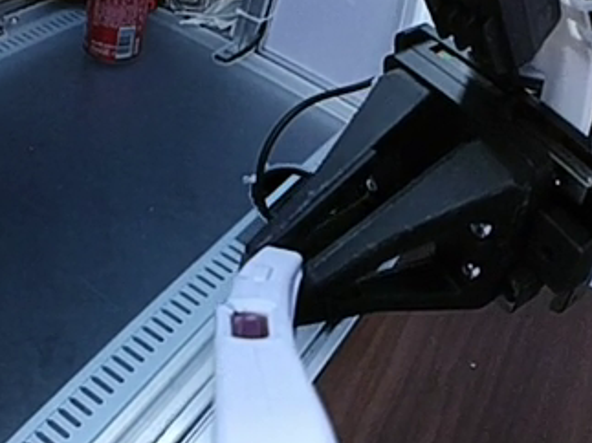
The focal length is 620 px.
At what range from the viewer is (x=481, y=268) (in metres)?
0.190

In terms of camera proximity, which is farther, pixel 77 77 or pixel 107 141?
pixel 77 77

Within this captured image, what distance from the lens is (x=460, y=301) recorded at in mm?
199

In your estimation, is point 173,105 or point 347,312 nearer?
point 347,312

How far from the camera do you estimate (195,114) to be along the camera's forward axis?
0.621 metres

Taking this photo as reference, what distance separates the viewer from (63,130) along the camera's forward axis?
54.8 centimetres

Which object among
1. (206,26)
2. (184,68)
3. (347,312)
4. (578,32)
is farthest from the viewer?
(206,26)

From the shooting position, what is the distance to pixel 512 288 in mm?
199

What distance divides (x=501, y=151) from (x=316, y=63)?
58.0 centimetres

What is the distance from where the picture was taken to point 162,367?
40.7cm

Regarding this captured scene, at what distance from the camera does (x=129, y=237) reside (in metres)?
0.481

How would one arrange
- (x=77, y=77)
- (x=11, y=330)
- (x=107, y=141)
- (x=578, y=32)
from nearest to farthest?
(x=578, y=32) < (x=11, y=330) < (x=107, y=141) < (x=77, y=77)

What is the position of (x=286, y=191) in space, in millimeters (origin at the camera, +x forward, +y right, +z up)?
(578, -8, 28)

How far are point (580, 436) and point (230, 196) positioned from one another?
0.371m

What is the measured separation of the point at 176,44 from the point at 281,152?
212mm

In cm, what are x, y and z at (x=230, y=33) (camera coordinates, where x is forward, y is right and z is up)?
(76.5, -8.1, 23.9)

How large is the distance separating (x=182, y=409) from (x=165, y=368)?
0.032 meters

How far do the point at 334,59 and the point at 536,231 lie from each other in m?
0.564

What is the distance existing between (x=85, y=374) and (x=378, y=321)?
0.772 feet

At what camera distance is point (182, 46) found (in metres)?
0.714

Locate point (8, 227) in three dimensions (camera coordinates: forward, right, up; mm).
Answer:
(452, -224, -2)

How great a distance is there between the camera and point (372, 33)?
67.7cm
